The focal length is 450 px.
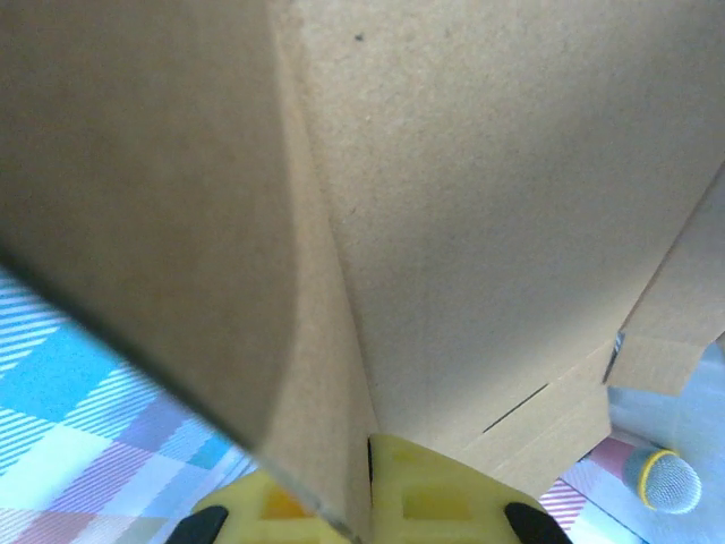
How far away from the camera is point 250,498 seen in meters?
0.062

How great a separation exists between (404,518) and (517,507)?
0.015 meters

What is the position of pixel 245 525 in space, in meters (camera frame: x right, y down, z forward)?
(-0.015, 0.033, 0.058)

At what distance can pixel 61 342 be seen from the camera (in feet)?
1.221

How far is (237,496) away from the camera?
0.062 m

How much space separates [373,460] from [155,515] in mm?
764

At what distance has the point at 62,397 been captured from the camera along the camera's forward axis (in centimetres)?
40.7

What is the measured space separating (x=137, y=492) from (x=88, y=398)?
0.803 ft

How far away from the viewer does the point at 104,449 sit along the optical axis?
496 millimetres

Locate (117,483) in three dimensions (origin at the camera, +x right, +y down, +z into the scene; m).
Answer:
(-0.301, 0.263, 0.552)

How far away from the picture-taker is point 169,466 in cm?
63.2

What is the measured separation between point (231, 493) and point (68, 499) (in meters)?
0.572

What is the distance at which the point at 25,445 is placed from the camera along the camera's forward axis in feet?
1.328

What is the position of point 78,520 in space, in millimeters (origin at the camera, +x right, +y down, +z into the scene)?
(-335, 298, 531)

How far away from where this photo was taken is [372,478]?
0.069 meters

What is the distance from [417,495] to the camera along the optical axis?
0.217ft
